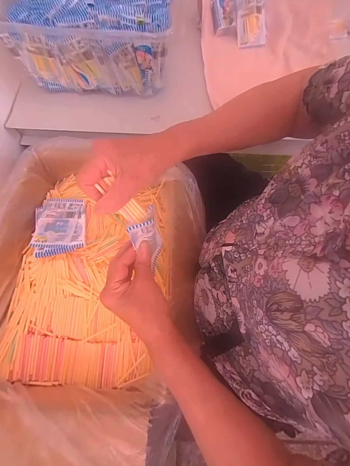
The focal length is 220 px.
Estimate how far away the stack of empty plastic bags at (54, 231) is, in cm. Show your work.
Endpoints: (54, 198), (54, 255)
Physical span ≈ 10.5 cm
Apparent span = 255 − 198 = 57 px
Depth = focal length × physical span ÷ apparent span = 220 × 10.5 ÷ 57 = 40.5 cm
